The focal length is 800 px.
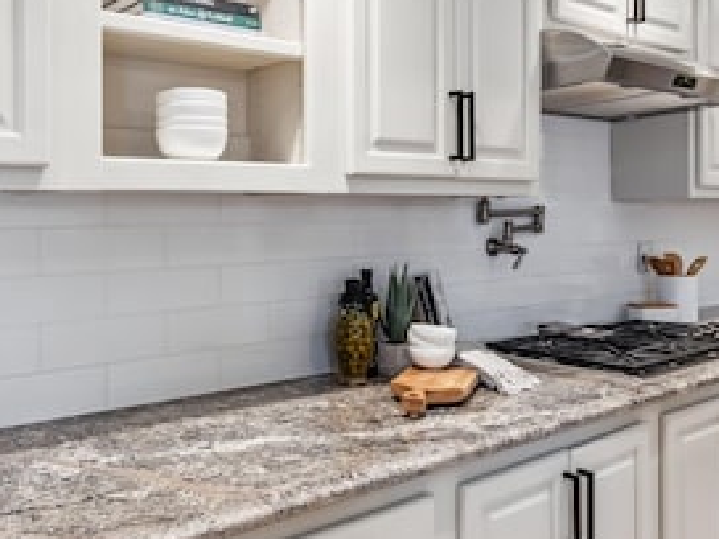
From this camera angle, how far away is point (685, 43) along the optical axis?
9.03 ft

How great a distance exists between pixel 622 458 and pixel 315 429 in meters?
0.78

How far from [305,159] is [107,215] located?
0.45 m

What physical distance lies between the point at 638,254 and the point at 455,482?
6.26ft

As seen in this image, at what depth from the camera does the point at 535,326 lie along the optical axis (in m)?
2.76

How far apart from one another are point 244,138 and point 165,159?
0.40 m

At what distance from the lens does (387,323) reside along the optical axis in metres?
2.09

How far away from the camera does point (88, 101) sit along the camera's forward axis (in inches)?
51.6

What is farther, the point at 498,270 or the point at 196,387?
the point at 498,270

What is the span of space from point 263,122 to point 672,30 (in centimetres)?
158

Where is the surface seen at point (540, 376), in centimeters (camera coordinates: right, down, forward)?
(45, 27, 215)

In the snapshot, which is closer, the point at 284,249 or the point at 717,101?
the point at 284,249

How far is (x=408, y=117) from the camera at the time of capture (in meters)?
1.85

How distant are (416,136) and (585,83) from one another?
0.57 m

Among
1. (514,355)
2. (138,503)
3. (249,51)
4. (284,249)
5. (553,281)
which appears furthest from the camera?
(553,281)

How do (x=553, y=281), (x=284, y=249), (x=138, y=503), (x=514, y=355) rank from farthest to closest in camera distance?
(x=553, y=281), (x=514, y=355), (x=284, y=249), (x=138, y=503)

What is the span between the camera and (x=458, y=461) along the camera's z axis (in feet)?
4.98

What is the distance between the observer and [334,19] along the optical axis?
1.70m

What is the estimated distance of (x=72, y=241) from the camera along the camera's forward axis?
1.63 metres

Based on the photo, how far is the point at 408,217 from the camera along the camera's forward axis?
232cm

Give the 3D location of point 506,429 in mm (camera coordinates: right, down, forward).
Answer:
(281, 311, 1666)

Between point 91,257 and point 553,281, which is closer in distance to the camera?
point 91,257

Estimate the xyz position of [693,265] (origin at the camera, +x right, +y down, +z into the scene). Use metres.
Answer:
(1.20, -0.03, 3.09)
